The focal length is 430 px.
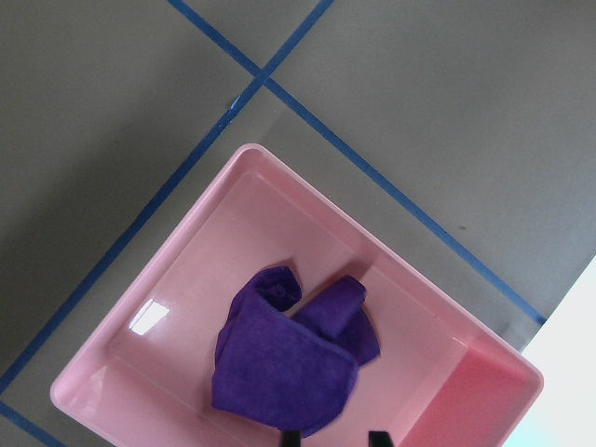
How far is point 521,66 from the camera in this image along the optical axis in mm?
460

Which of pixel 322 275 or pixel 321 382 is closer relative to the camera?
pixel 321 382

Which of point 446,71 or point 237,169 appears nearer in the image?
point 237,169

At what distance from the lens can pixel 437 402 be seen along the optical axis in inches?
17.53

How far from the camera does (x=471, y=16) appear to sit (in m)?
0.45

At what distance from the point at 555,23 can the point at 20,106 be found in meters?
0.55

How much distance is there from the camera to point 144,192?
41.2 cm

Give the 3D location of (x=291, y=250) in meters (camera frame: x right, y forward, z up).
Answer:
(-0.007, 0.431, -0.029)

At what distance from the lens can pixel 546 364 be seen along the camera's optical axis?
1.547ft

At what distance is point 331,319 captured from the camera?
1.365 ft

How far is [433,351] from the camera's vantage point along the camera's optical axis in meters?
0.45

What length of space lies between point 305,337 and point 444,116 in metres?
0.27

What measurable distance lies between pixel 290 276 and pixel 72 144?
0.24 m

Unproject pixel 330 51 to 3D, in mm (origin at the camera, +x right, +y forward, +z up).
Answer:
(31, 432, 171)

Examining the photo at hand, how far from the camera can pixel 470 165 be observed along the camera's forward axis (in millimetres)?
456

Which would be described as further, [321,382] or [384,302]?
[384,302]

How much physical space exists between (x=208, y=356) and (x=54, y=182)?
0.22 metres

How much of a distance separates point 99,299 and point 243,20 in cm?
30.2

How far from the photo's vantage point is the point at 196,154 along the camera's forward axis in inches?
16.42

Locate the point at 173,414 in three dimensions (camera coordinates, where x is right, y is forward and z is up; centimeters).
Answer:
(-11.9, 40.7, -18.3)

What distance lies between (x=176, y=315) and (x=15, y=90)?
0.26 metres

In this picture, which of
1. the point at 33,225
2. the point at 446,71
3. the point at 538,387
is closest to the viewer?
the point at 538,387

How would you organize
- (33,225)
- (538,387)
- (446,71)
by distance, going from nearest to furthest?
(538,387) < (33,225) < (446,71)
